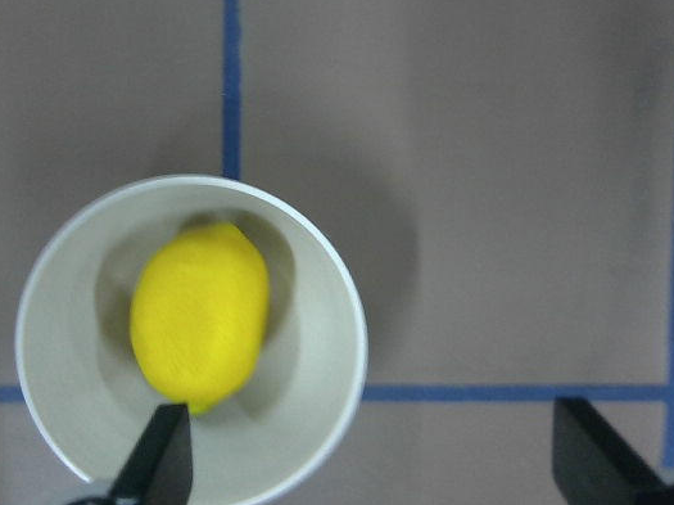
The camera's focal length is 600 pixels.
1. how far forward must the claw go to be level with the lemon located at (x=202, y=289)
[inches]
4.3
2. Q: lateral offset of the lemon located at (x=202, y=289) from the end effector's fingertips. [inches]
2.6 left
